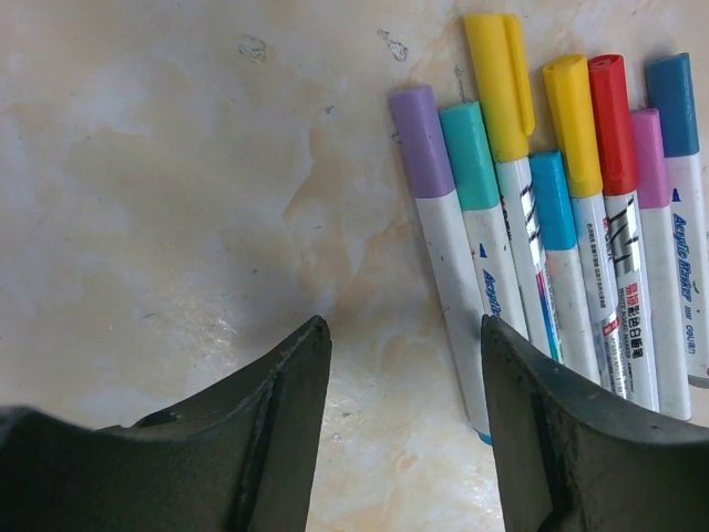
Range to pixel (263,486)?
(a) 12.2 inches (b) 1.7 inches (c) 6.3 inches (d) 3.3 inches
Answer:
(d)
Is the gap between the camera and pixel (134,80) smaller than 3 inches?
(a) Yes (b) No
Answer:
(b)
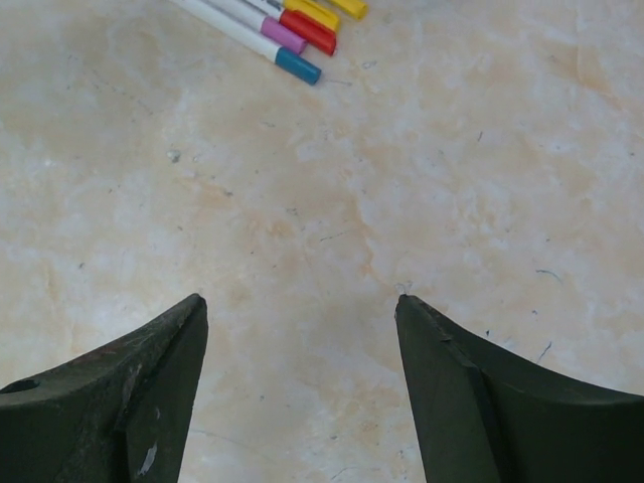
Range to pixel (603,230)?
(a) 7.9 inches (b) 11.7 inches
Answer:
(b)
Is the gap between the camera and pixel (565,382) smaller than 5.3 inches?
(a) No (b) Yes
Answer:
(b)
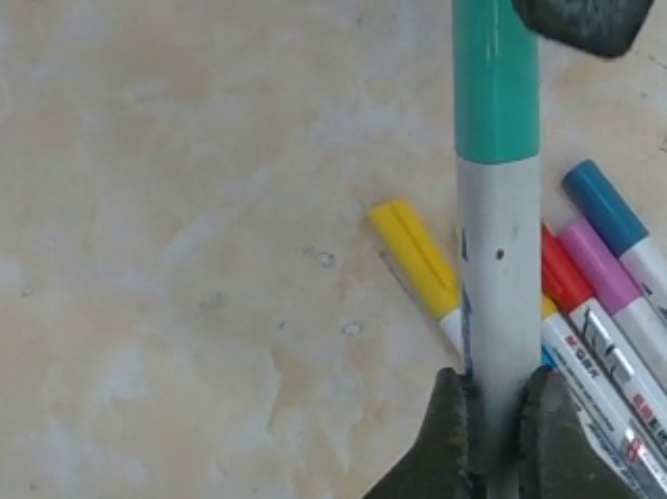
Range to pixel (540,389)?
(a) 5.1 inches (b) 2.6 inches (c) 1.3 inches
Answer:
(a)
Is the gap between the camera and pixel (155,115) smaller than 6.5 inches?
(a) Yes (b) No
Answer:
(b)
